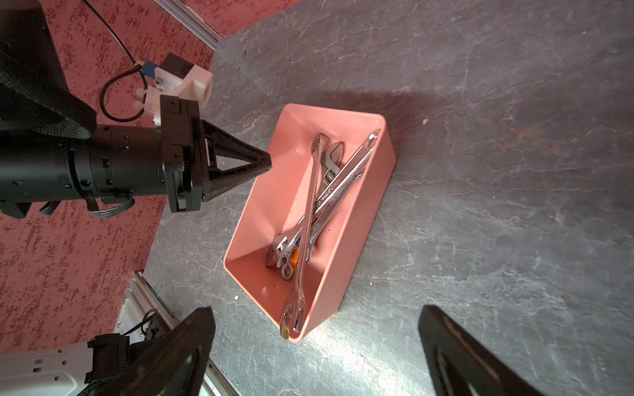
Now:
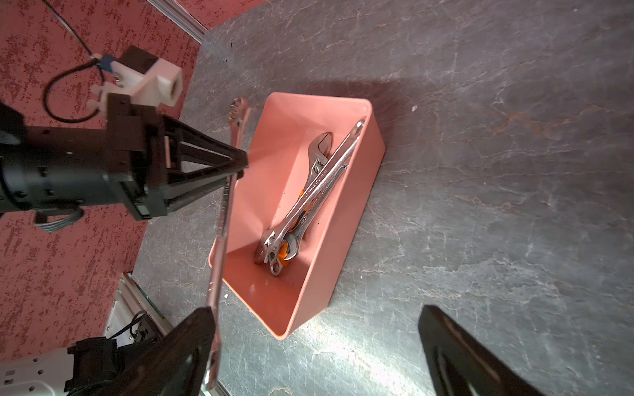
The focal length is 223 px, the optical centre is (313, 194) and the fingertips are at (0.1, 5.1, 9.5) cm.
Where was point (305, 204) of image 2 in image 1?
[318, 211]
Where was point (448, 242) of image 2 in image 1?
[457, 252]
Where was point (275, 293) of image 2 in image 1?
[286, 297]
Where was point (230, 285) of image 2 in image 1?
[243, 287]
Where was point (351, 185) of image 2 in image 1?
[364, 195]
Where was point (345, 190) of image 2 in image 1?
[358, 199]
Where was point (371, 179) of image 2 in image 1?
[382, 188]
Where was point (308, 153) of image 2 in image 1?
[321, 161]
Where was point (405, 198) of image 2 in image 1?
[415, 209]
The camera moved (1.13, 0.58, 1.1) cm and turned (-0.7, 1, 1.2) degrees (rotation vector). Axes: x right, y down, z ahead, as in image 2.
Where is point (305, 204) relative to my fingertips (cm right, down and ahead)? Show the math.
In image 1: (318, 211)
Lens distortion: small
Corrected for the turn = (318, 211) rotated by (0.7, -1, -1.2) degrees = (314, 208)
Shift in x = 314 − 305 = 9 px, too small to triangulate
Depth by eye ≈ 27.8 cm
Right of the camera ≈ -0.9 cm
Down from the camera ≈ 1.1 cm
Offset = (right, down, depth) − fingertips = (-0.9, 1.1, 27.8) − (0.1, 5.1, 9.5) = (-1.0, -4.0, 18.3) cm
Between the fingers? no
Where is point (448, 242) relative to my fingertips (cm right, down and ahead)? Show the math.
In image 1: (457, 252)
Lens distortion: small
Corrected for the turn = (457, 252) rotated by (0.7, -1, -1.2) degrees = (452, 246)
Shift in x = 452 − 448 = 4 px, too small to triangulate
Depth by eye ≈ 22.6 cm
Right of the camera ≈ 13.8 cm
Down from the camera ≈ 4.5 cm
Offset = (right, down, depth) − fingertips = (13.8, 4.5, 22.6) − (0.1, 5.1, 9.5) = (13.7, -0.6, 13.1) cm
Between the fingers? no
